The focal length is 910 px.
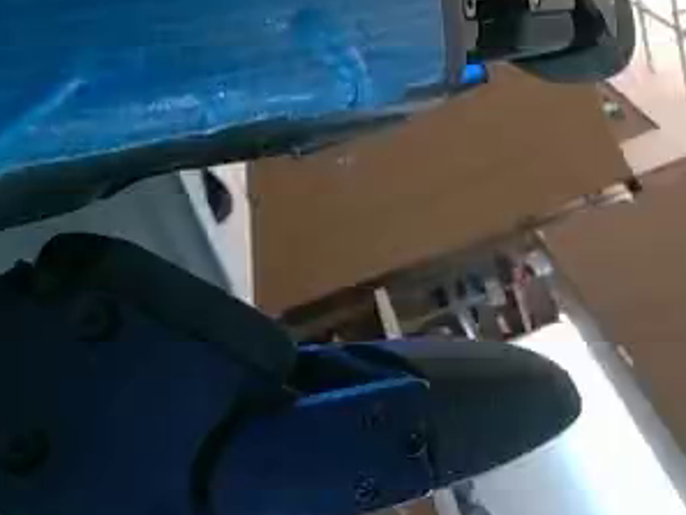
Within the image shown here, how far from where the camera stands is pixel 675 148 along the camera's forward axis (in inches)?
162.40

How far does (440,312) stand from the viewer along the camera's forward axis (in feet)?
13.224

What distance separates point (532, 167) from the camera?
404.1 centimetres

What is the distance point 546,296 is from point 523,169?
0.587 meters

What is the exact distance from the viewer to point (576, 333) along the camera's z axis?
352.1cm

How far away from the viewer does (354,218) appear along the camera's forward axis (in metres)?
4.107

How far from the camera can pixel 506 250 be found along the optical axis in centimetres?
401.6

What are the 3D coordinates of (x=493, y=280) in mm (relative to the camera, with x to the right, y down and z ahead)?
(677, 105, 4022)

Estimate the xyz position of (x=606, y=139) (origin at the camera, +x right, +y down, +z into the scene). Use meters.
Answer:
(1.200, -0.537, 4.025)

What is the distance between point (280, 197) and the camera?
163.74 inches

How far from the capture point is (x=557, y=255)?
3.639 meters

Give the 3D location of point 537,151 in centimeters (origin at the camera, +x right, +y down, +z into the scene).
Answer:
(88.3, -48.1, 405.0)

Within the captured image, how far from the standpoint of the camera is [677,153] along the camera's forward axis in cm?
408.3
